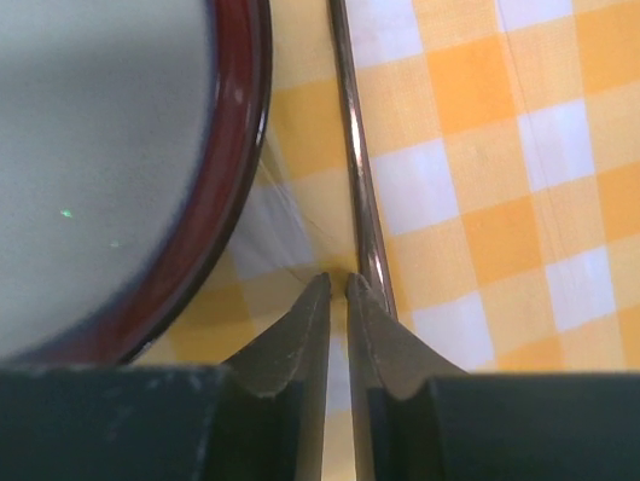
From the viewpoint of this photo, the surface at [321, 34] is 0.13 m away.
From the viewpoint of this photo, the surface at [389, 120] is 0.14 m away.
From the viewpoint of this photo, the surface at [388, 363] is 0.08 m away.
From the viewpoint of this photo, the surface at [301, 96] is 0.14 m away.
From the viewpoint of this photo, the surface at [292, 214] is 0.14 m away.
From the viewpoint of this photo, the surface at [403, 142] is 0.14 m away.
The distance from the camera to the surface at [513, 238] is 0.15 m.
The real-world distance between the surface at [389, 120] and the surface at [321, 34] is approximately 0.03 m.
